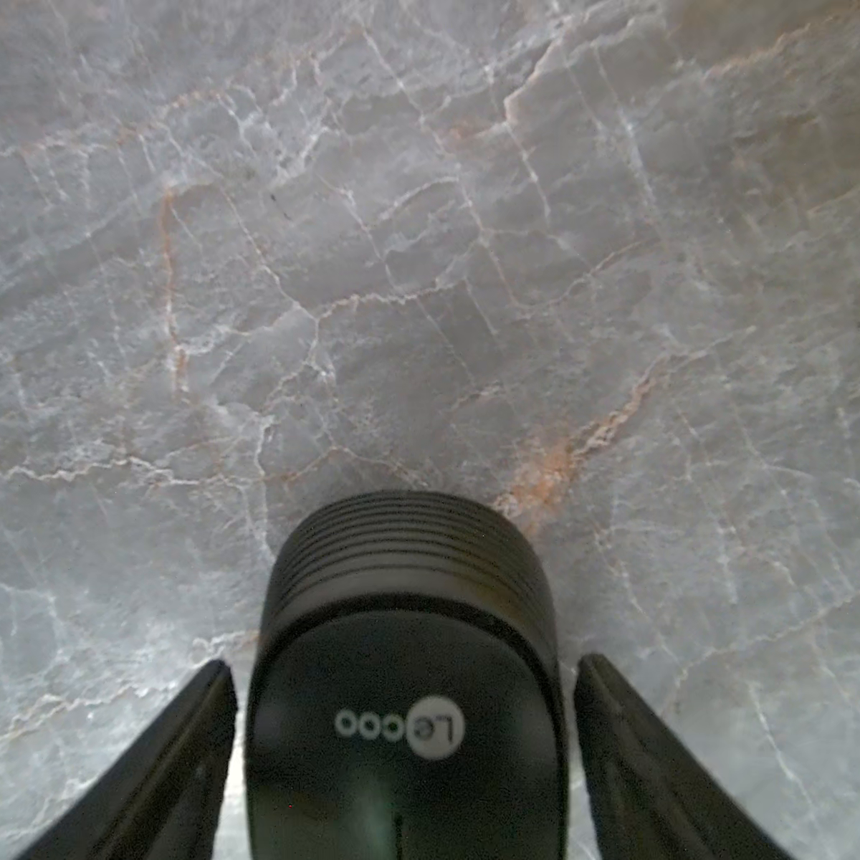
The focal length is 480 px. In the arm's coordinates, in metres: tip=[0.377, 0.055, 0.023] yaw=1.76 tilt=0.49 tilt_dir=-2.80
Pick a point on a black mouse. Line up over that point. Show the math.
Black mouse: at (405, 707)
Going straight down, the gripper lands at: (397, 693)
Gap right in the picture ≈ 0.003 m
Gap up in the picture ≈ 0.007 m (measured parallel to the ground, though from here the point appears below the landing spot)
Picture right, in the arm's axes = (cos(yaw), sin(yaw)) = (cos(1.76), sin(1.76)) = (-0.188, 0.982)
Picture up, in the arm's axes = (-sin(yaw), cos(yaw)) = (-0.982, -0.188)
Move = gap right * picture right + gap up * picture up = 0.003 * (-0.188, 0.982) + 0.007 * (-0.982, -0.188) = (-0.007, 0.002) m
Goal = tip + move = (0.377, 0.055) + (-0.007, 0.002) = (0.370, 0.057) m
Distance to move = sqrt((-0.007)^2 + 0.002^2) = 0.007 m
Lined up already (within 0.02 m)? 0.007 < 0.02, so yes
